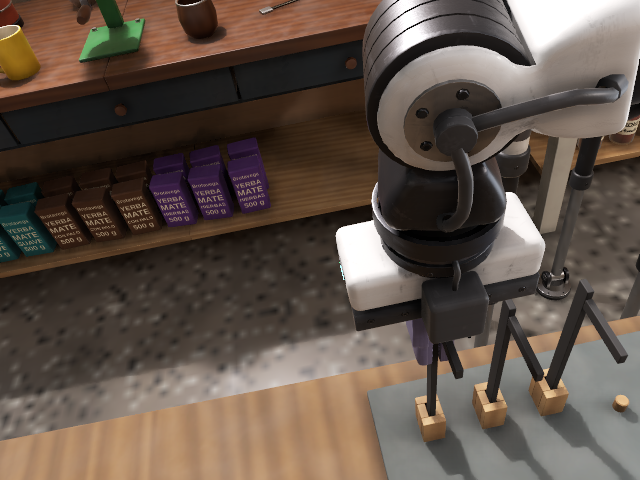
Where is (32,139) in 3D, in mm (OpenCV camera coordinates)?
(-689, -241, 1283)

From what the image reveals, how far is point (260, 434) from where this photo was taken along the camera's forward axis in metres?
0.530

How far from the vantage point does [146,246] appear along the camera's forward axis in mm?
1649

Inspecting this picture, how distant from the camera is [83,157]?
2000 mm

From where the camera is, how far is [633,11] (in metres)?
0.180

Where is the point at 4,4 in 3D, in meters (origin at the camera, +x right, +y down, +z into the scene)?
(-0.819, -0.611, 1.390)

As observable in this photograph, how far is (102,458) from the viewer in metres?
0.537

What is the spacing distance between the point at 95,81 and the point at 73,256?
26.60 inches

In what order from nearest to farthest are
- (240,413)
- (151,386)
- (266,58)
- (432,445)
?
(432,445) → (240,413) → (266,58) → (151,386)

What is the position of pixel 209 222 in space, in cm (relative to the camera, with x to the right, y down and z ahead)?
(-34.4, -5.4, 166.7)

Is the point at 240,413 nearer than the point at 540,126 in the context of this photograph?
No

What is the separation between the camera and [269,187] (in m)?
1.742

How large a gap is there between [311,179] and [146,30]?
664 millimetres

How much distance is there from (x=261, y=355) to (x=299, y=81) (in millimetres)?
781

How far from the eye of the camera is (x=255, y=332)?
162.3 cm

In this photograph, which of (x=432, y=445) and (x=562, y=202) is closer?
(x=432, y=445)

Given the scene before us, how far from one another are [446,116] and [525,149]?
0.681 m

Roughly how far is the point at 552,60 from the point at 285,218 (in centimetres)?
146.4

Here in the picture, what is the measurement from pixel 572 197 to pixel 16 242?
1579mm

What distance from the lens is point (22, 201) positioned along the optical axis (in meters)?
1.636

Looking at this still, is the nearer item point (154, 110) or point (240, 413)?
point (240, 413)

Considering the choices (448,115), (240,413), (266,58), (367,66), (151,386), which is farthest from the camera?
(151,386)

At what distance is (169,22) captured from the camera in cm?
132.5
